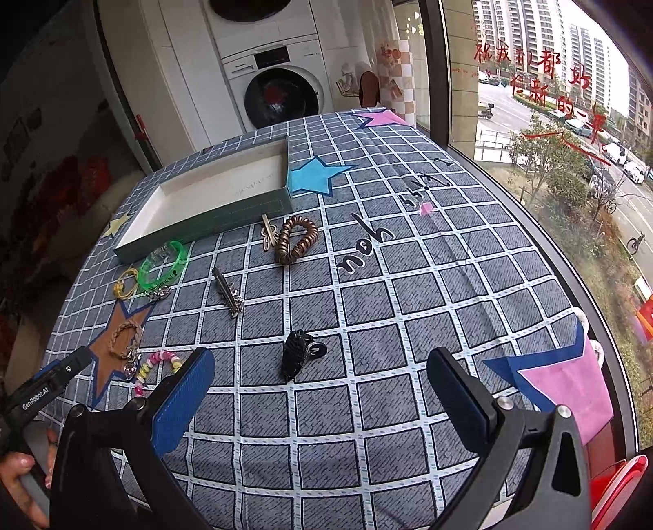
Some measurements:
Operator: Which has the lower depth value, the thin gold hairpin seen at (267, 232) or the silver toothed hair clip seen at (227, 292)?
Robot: the silver toothed hair clip
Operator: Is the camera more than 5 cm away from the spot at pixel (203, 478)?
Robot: yes
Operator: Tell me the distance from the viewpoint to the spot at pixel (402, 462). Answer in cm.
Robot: about 11.8 cm
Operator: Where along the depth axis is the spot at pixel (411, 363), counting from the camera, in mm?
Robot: about 159 mm
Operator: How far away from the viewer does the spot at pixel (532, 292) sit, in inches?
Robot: about 6.3 in
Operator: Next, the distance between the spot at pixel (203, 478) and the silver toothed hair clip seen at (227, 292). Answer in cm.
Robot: about 16.4 cm
